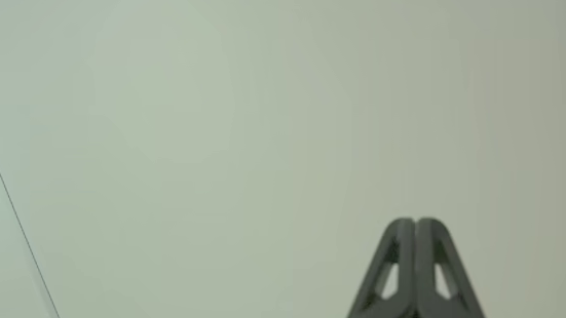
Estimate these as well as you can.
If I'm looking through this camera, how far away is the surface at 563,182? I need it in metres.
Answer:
Roughly 0.674 m.
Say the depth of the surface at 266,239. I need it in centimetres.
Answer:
It's 85.8 cm away.
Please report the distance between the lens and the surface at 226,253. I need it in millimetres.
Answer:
891 mm, roughly.
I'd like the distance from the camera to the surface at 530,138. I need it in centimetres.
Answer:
That's 66.5 cm.
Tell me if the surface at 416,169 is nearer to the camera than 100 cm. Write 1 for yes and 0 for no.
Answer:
1
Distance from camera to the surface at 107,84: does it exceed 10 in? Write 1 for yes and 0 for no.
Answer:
1
